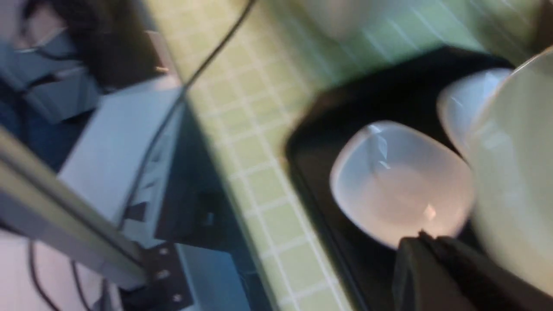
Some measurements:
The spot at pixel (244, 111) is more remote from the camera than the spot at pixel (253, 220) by 7.0 cm.
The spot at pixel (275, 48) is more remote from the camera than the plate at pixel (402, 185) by 12.2 cm.
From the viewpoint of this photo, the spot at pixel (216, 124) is 47.6 cm away.
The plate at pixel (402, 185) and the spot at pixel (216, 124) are 22.8 cm apart.
